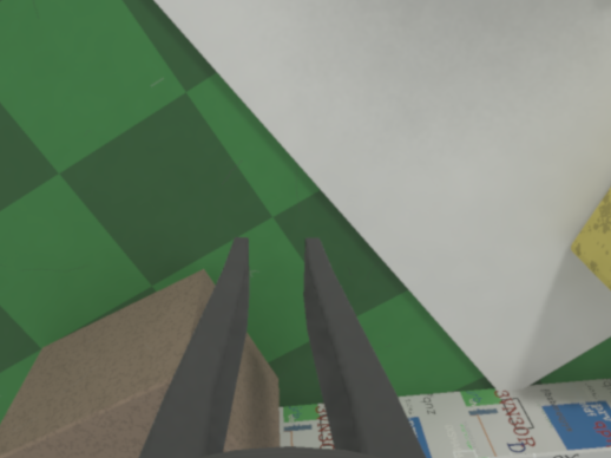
Left or right of the gripper: the box at pixel x=115, y=401? left
What move in the plane normal to the approach direction makes the tool tip face the spot at pixel x=460, y=344 head-on? I need it in m. right 0.071 / down 0.052
i need the depth for the box at pixel x=115, y=401
I need it in m. 0.166
